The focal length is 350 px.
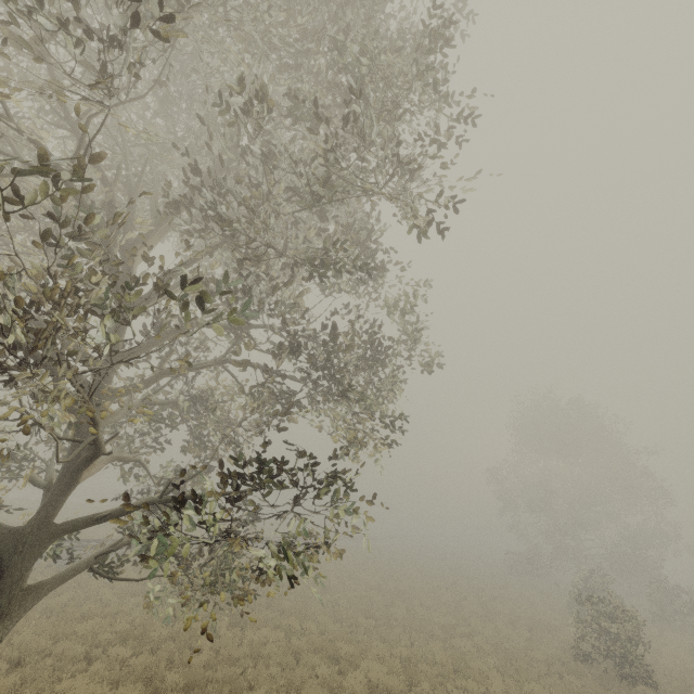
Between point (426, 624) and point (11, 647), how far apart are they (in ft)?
50.1

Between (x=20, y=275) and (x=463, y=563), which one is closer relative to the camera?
(x=20, y=275)

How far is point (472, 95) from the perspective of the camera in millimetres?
6363

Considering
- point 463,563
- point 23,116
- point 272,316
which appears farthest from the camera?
point 463,563

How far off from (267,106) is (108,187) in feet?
15.4

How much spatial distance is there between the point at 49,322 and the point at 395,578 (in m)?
28.0

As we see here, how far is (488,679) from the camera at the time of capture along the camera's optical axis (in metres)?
12.0

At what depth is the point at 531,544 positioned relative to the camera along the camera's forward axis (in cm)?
3388

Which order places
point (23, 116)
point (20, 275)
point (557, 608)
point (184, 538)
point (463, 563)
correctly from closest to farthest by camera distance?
point (20, 275) → point (184, 538) → point (23, 116) → point (557, 608) → point (463, 563)

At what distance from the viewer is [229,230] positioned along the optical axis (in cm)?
599

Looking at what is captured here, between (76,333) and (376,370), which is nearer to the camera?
(76,333)

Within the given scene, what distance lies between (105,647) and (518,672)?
554 inches

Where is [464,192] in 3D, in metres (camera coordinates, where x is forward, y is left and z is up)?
(5.36, -1.82, 2.38)

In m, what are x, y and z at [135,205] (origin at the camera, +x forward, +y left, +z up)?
(8.42, 5.15, 3.43)

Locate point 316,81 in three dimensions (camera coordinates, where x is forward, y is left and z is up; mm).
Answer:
(7609, 678, 5814)

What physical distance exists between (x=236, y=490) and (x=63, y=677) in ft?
29.1

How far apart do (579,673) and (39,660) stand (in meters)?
17.9

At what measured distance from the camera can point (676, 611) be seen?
23.6m

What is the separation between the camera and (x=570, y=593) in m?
22.8

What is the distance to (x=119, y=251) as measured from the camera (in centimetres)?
795

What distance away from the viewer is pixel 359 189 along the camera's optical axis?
23.4ft

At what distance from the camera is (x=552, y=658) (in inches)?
569
